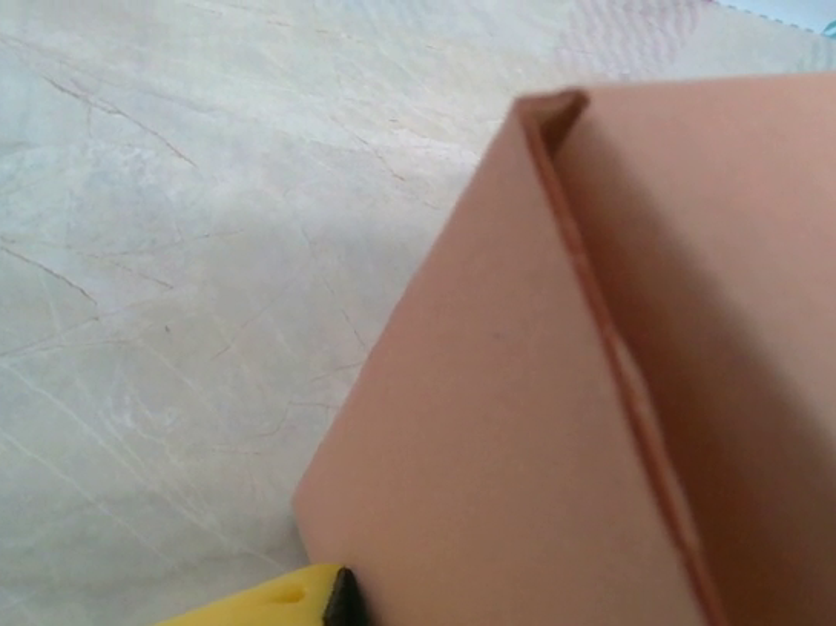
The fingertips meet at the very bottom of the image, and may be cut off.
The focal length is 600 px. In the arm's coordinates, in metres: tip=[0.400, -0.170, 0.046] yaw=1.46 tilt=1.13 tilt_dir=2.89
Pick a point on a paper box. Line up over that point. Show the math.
Paper box: pixel (612, 476)
Going straight down, the gripper lands at: (427, 598)
Error right in the image ≈ 0.001 m
Error up in the image ≈ -0.005 m, ignoring height (the point only appears above the landing spot because of the viewpoint)
Image right, in the arm's axes = (cos(yaw), sin(yaw)) = (cos(1.46), sin(1.46)) = (0.111, 0.994)
Image up, in the arm's axes = (-sin(yaw), cos(yaw)) = (-0.994, 0.111)
Move = error right · image right + error up · image up = 0.001 · (0.111, 0.994) + (-0.005) · (-0.994, 0.111) = (0.005, 0.000) m
New position = tip + move = (0.400, -0.170) + (0.005, 0.000) = (0.405, -0.170) m
Length of the move = √(0.005² + 0.000²) = 0.005 m
Already lined up (within 0.02 m)? 0.005 < 0.02, so yes
